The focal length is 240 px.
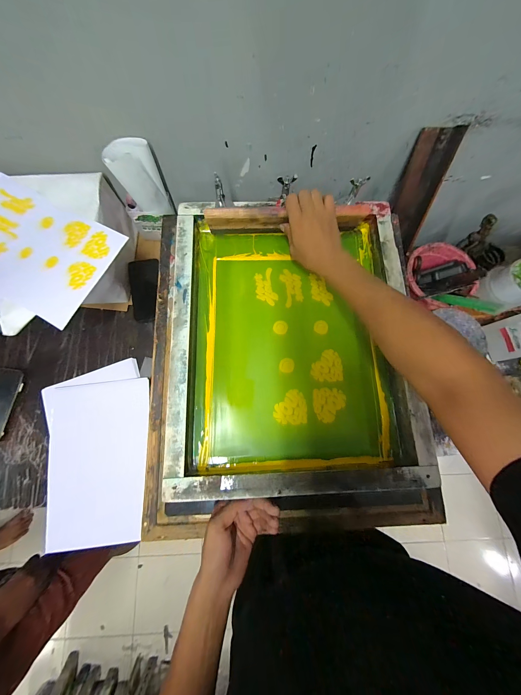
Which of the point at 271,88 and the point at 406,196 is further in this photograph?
the point at 406,196

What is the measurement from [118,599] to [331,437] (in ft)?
4.84

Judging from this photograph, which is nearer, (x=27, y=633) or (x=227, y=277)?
(x=227, y=277)

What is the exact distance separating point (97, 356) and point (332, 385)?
0.56m

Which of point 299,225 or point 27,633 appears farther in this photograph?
point 27,633

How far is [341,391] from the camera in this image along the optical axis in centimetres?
42.5

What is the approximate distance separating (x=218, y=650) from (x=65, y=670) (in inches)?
55.92

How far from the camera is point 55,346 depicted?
0.60 m

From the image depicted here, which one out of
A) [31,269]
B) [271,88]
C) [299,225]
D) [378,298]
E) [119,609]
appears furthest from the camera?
[119,609]

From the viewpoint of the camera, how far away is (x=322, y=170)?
53.2cm

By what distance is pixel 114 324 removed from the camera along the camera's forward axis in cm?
61.5

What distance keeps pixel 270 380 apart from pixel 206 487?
0.19m

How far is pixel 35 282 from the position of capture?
47.7 centimetres

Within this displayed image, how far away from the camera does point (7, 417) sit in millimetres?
555

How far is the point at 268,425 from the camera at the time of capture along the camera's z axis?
0.41 meters

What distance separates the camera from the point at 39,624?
53.7cm

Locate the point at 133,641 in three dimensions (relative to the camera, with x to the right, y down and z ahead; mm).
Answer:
(-575, 1332, 1093)

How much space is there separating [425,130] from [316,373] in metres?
0.49

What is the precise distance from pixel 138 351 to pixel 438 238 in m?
0.94

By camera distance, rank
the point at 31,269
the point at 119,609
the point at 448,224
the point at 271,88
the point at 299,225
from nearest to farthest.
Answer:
the point at 299,225 < the point at 271,88 < the point at 31,269 < the point at 448,224 < the point at 119,609

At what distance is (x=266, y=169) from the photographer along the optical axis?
535 mm

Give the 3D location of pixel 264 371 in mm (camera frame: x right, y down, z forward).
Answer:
(6, 43, 426)

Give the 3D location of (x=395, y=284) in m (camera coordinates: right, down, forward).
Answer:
(0.244, -0.114, 0.436)
